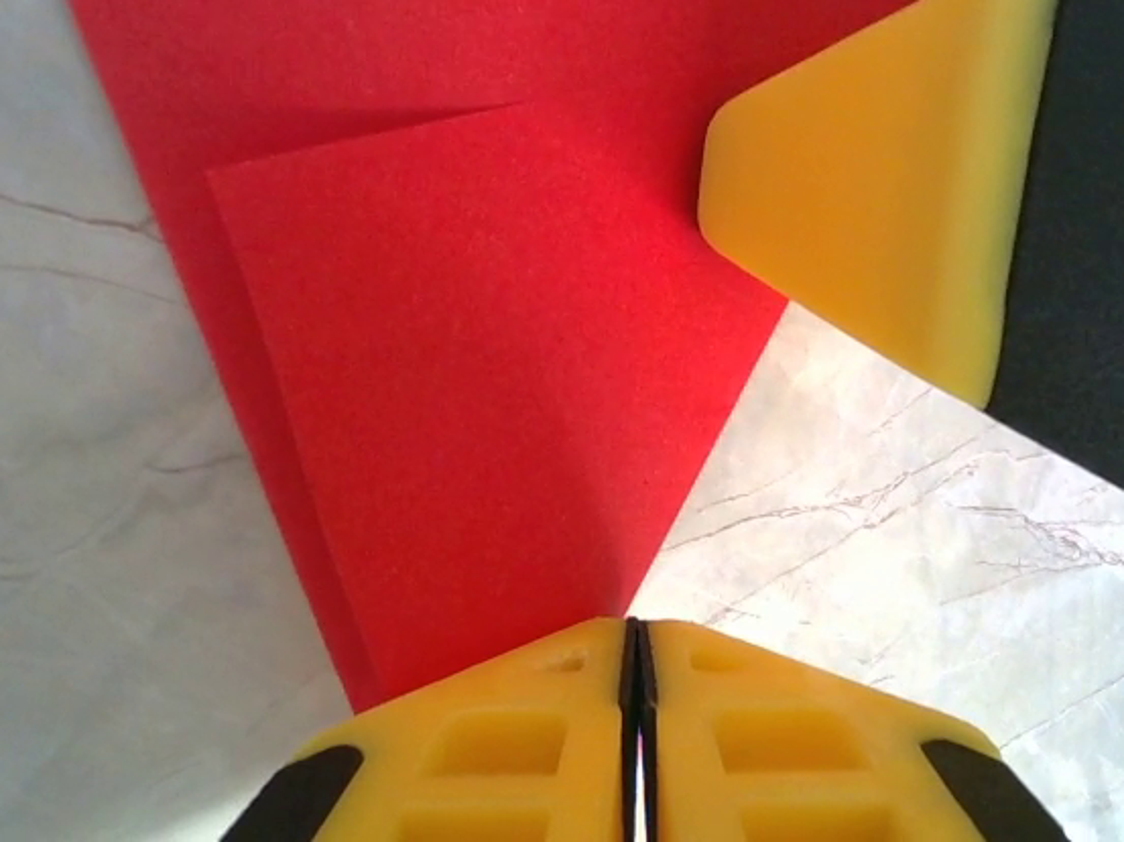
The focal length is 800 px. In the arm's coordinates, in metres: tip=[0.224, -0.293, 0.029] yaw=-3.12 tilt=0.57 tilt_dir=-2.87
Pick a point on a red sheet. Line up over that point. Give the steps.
Red sheet: pixel (265, 13)
Where the gripper would land: (590, 609)
Error right in the picture ≈ -0.029 m
Error up in the picture ≈ 0.070 m
Picture right, in the arm's axes = (cos(yaw), sin(yaw)) = (cos(-3.12), sin(-3.12)) = (-1.000, -0.022)
Picture up, in the arm's axes = (-sin(yaw), cos(yaw)) = (0.022, -1.000)
Move = error right × picture right + error up × picture up = -0.029 × (-1.000, -0.022) + 0.070 × (0.022, -1.000) = (0.031, -0.069) m
Target = tip + move = (0.224, -0.293) + (0.031, -0.069) = (0.255, -0.362) m
Distance to move = √(0.031² + (-0.069)²) = 0.076 m
Lined up before moving (within 0.02 m)? 0.076 ≥ 0.02, so no
